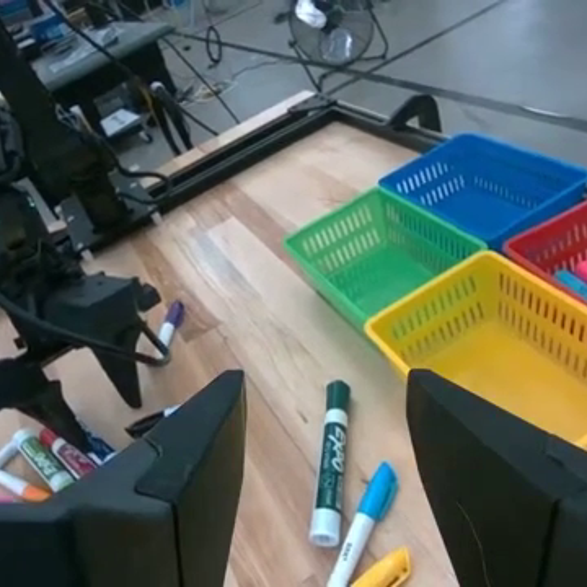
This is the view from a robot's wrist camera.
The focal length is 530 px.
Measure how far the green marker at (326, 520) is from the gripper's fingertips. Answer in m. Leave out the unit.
0.238
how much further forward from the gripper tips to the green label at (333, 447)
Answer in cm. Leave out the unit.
20.1
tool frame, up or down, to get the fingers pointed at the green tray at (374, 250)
down
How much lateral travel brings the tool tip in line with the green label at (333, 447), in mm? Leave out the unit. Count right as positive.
+29
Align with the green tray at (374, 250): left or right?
right
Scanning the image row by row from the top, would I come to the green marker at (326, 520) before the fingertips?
no
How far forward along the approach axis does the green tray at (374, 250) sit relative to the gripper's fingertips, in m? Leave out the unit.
0.410
